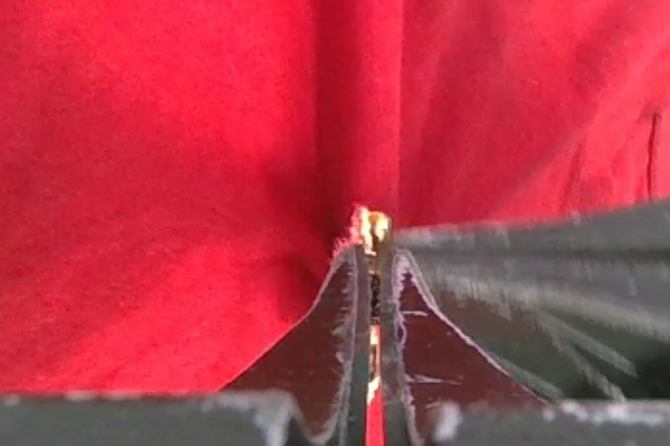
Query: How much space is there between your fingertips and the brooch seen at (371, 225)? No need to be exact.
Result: ~0.02 m
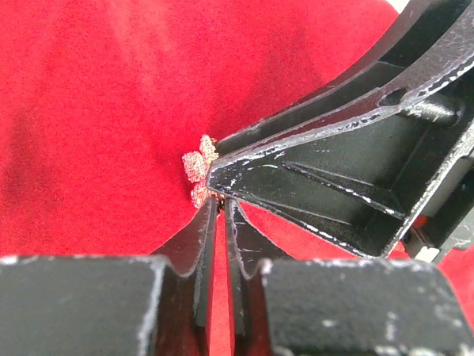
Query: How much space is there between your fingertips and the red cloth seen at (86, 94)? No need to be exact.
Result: ~0.09 m
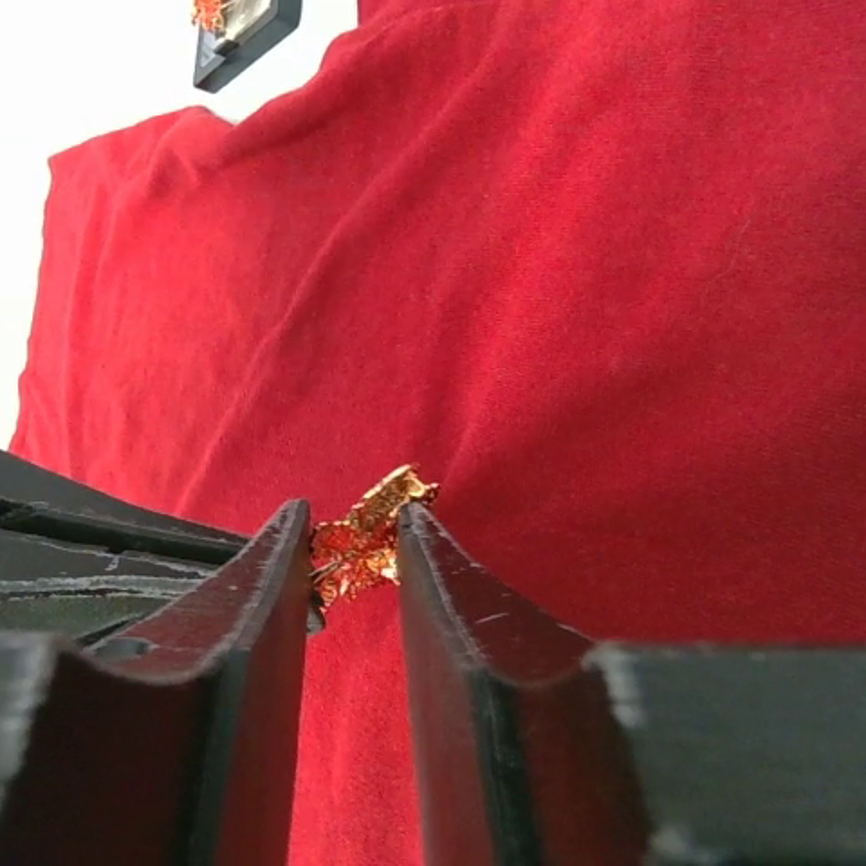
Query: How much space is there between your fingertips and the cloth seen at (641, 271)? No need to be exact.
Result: ~0.07 m
